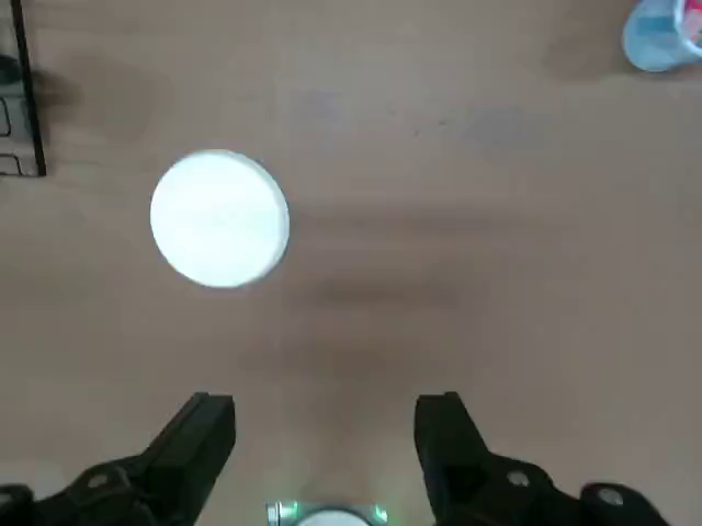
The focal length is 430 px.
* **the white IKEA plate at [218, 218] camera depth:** 21.1 in
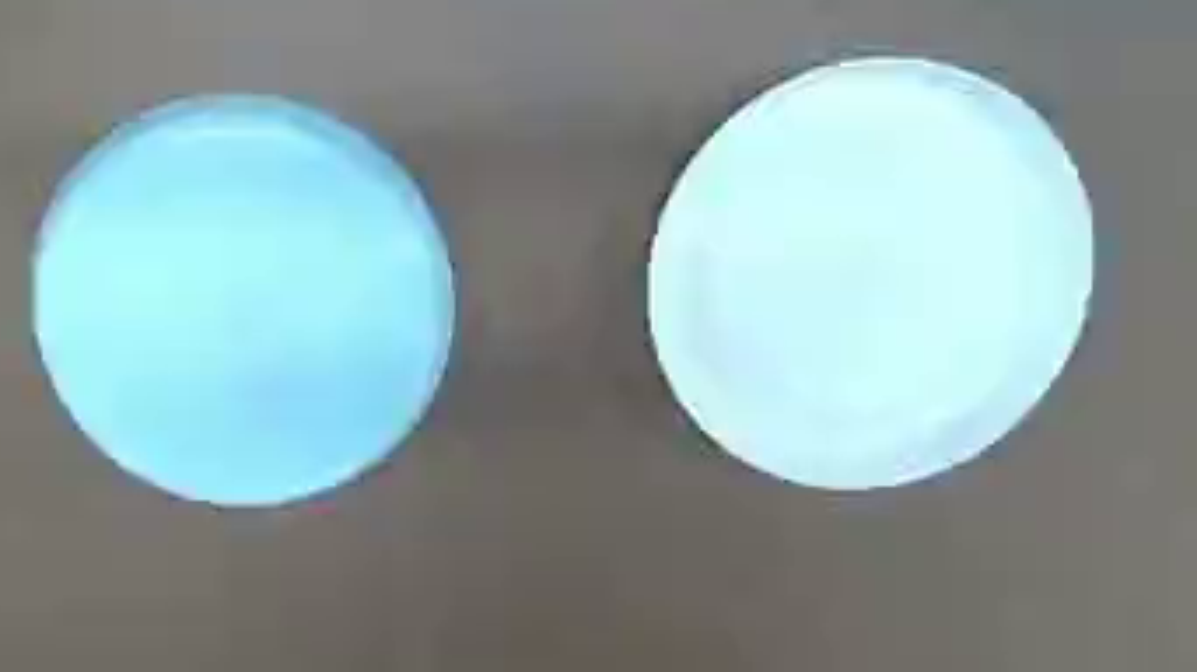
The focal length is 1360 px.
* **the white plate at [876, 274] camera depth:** 22.7 in
